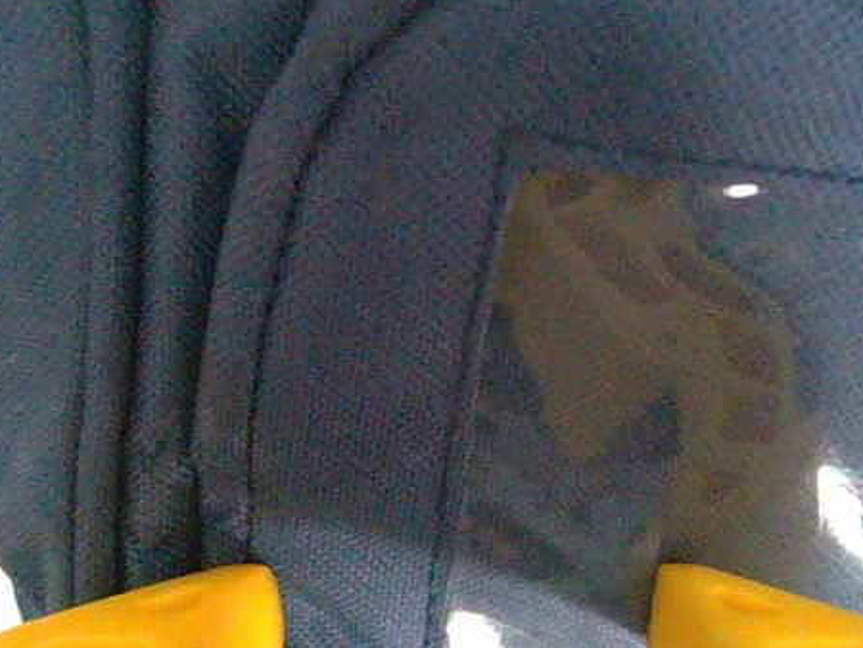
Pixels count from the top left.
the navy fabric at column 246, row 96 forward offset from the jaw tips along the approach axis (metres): 0.013
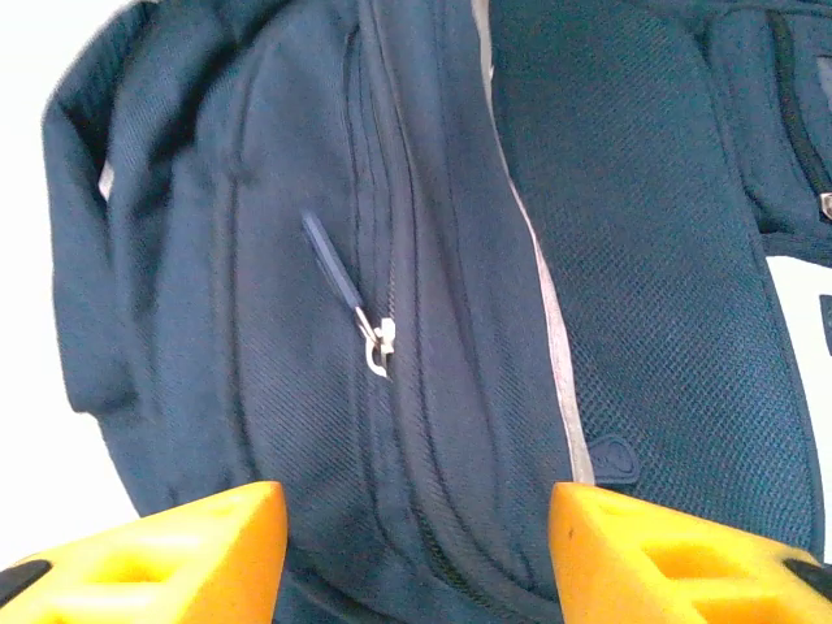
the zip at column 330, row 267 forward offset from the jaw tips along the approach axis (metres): 0.061
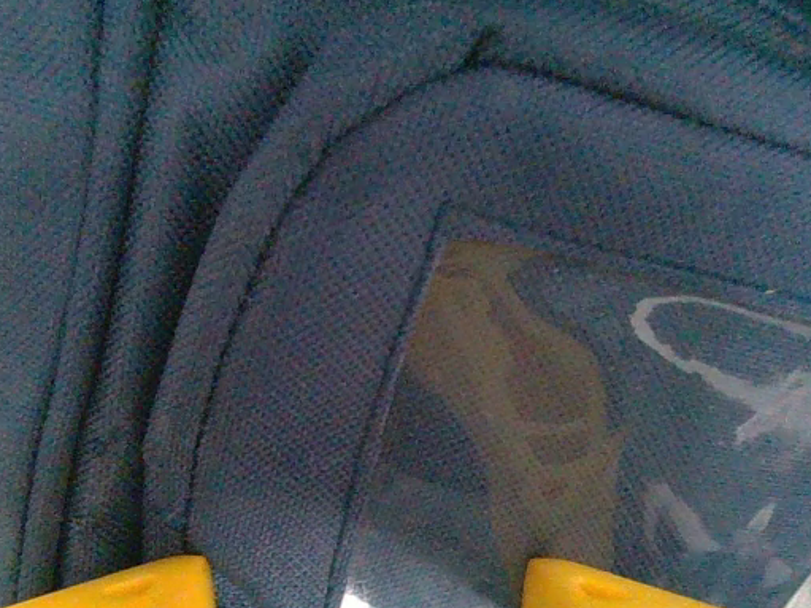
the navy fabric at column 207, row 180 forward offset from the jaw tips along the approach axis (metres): 0.012
